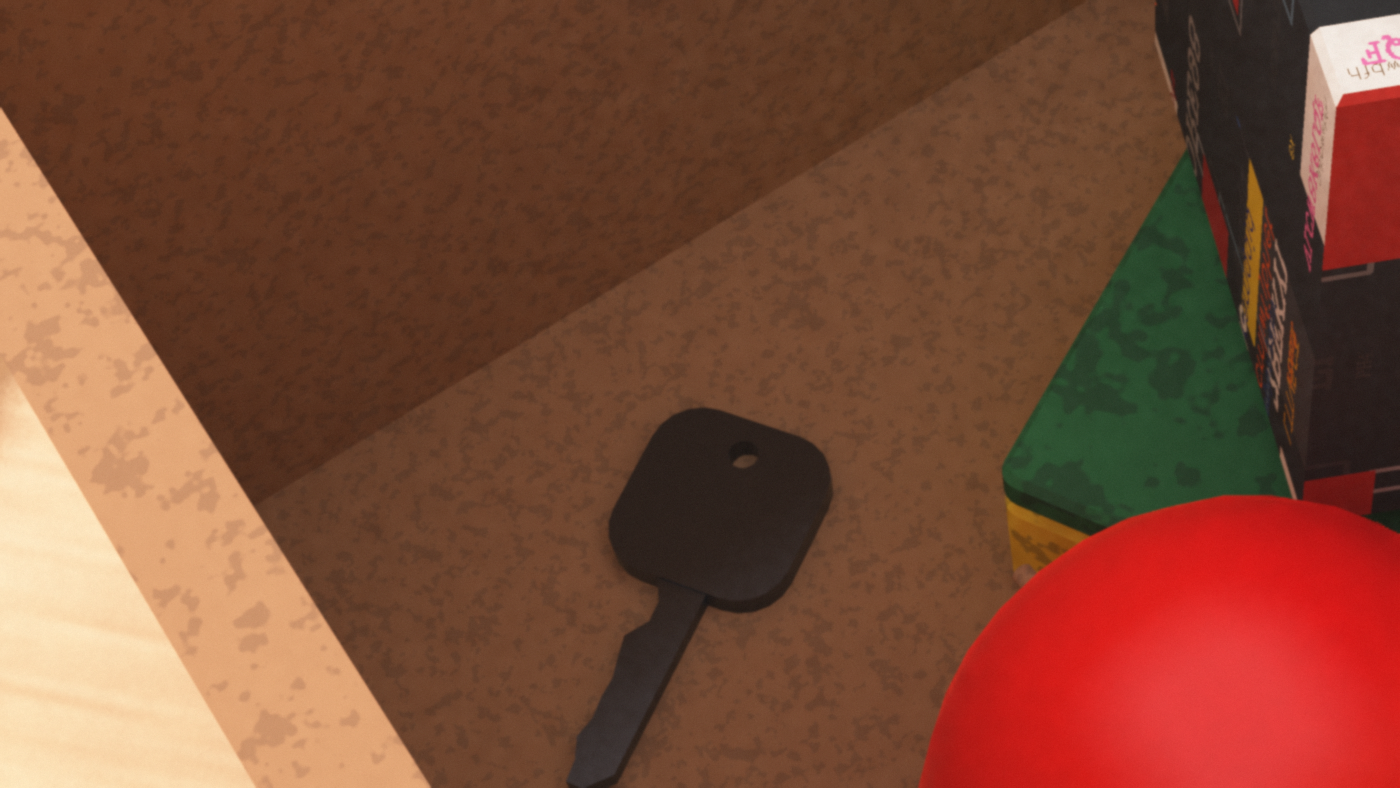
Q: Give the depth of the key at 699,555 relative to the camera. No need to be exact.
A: The key at 699,555 sits 36 cm from the camera.
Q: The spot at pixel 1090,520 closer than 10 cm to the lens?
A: no
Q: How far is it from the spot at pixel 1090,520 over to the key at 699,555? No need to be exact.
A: Between the spot at pixel 1090,520 and the key at 699,555, the distance is 6 cm.
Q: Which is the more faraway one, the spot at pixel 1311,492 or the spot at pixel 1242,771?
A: Of the two, the spot at pixel 1311,492 and the spot at pixel 1242,771, the farther is the spot at pixel 1311,492.
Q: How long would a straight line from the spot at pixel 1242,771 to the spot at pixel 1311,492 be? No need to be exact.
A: distance from the spot at pixel 1242,771 to the spot at pixel 1311,492 is roughly 5 cm
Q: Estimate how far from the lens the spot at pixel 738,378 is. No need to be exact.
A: From the lens, the spot at pixel 738,378 is about 37 cm away.
